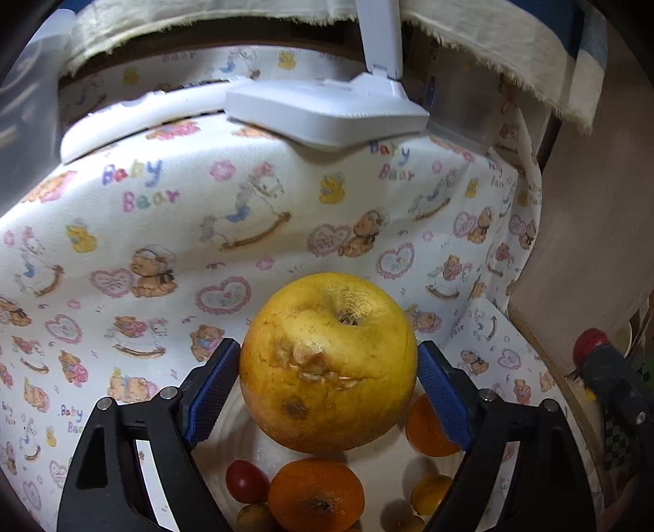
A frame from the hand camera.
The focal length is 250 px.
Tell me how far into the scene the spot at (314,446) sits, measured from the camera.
I'd estimate 86 mm.
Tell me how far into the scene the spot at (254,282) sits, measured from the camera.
I'd estimate 151 mm.
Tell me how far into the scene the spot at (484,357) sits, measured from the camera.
I'd estimate 229 mm.
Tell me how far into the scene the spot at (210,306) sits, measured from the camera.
I'd estimate 148 mm.
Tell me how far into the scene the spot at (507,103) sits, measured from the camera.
I'd estimate 129 mm.
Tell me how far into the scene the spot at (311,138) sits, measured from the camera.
I'd estimate 93 mm.
